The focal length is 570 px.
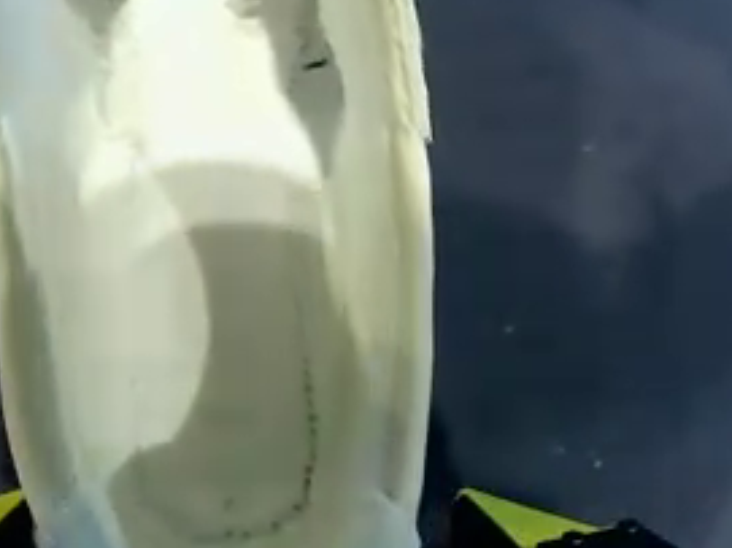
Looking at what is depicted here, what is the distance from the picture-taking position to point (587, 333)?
19.3cm

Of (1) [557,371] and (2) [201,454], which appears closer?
(2) [201,454]

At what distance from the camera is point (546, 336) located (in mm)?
189

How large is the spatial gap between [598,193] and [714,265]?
69 millimetres

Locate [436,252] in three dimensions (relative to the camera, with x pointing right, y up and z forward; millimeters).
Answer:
(23, 7, 183)

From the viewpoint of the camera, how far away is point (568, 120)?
20.3 cm

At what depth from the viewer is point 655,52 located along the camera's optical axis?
0.221 metres

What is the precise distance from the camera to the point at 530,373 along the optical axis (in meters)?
0.186

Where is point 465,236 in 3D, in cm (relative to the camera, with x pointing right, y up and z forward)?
(3.3, 1.2, 18.6)

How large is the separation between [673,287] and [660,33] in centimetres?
11.7

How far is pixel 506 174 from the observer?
0.633ft

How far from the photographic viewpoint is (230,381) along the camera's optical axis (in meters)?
0.143

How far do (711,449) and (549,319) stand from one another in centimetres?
10.5

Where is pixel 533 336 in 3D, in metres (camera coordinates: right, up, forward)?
(0.057, -0.020, 0.188)

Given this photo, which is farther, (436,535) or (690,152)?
(690,152)

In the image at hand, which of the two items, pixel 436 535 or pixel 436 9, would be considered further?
pixel 436 9

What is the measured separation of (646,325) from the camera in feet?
0.657

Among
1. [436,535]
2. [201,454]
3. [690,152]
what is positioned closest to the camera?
[201,454]

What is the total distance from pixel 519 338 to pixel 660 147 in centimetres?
10.7

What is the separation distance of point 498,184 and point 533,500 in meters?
0.108

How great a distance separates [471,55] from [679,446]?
17.1 centimetres

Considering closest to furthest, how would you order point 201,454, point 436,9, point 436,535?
point 201,454, point 436,535, point 436,9

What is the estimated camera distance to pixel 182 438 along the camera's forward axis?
13.9cm
